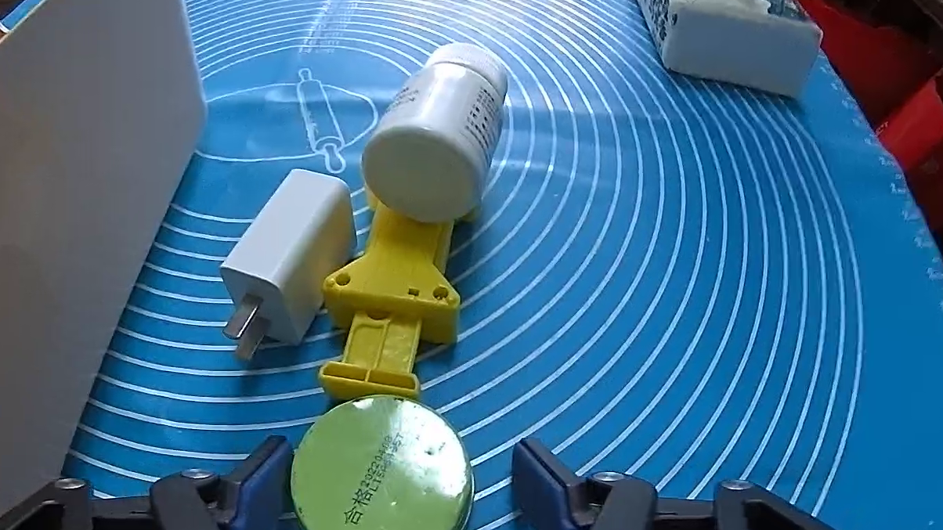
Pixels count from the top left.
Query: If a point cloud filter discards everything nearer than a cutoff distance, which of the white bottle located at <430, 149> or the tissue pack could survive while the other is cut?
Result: The tissue pack
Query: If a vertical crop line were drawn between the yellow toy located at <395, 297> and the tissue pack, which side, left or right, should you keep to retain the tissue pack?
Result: Right
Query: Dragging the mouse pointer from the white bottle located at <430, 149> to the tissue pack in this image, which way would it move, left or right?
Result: Right
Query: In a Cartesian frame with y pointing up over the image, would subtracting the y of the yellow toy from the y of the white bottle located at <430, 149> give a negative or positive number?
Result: Positive
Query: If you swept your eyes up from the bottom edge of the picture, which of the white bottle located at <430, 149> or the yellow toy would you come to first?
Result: The yellow toy
